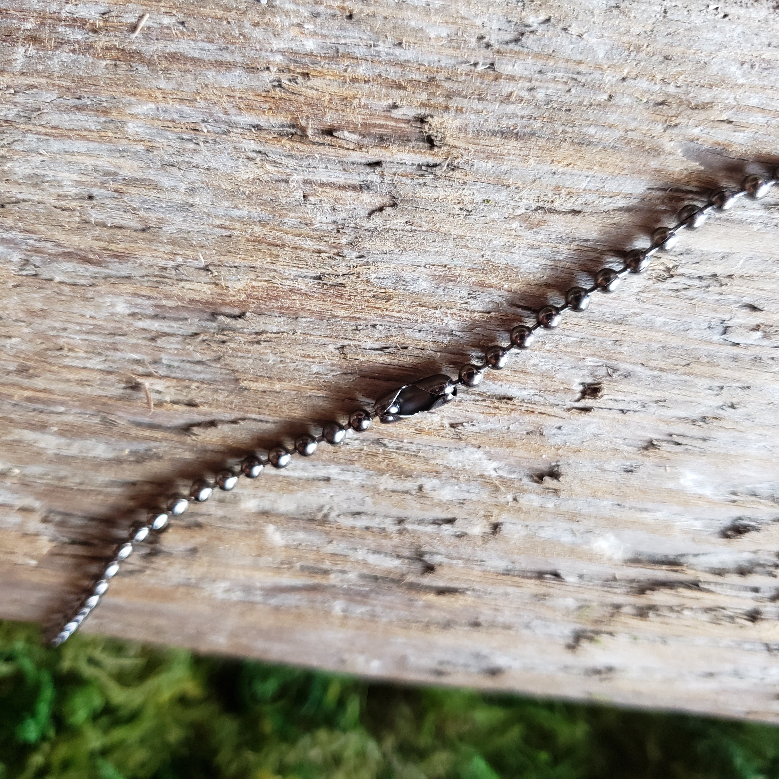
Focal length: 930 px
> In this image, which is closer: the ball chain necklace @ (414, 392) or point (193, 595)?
The ball chain necklace @ (414, 392)
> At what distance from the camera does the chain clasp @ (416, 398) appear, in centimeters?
Approximately 9.0 cm
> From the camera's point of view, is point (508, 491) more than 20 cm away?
No
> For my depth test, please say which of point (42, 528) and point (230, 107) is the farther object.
Point (42, 528)
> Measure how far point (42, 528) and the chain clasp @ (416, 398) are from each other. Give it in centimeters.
Approximately 4.7 cm
